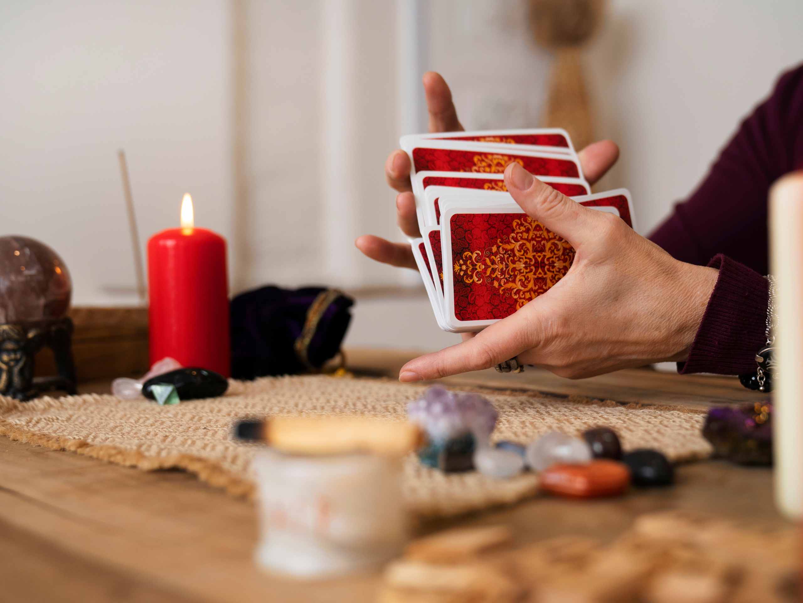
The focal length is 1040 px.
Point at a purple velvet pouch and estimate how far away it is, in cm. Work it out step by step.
Location: (286, 329)
Edge pixels: (231, 346), (350, 312)
Apparent span = √((350 − 231)² + (346 − 312)²) = 124 px
True span ≈ 10.9 cm
Distance = focal length × true span ÷ apparent span = 1040 × 10.9 ÷ 124 = 91.4 cm
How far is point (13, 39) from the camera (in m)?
1.152
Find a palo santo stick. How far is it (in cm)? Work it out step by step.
Location: (332, 436)
Edge pixels: (234, 431), (422, 439)
Apparent span = √((422 − 234)² + (439 − 431)²) = 188 px
True span ≈ 8.2 cm
Distance = focal length × true span ÷ apparent span = 1040 × 8.2 ÷ 188 = 45.4 cm
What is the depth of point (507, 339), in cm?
71.1
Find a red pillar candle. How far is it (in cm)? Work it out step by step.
Location: (189, 296)
Edge pixels: (185, 194), (196, 365)
Apparent span = √((196 − 185)² + (365 − 194)²) = 171 px
True span ≈ 13.5 cm
Distance = focal length × true span ÷ apparent span = 1040 × 13.5 ÷ 171 = 82.1 cm
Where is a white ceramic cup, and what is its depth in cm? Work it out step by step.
Location: (328, 513)
Edge pixels: (259, 511), (406, 513)
Apparent span = √((406 − 259)² + (513 − 511)²) = 147 px
True span ≈ 6.2 cm
Distance = focal length × true span ÷ apparent span = 1040 × 6.2 ÷ 147 = 43.9 cm
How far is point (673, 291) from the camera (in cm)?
72.5
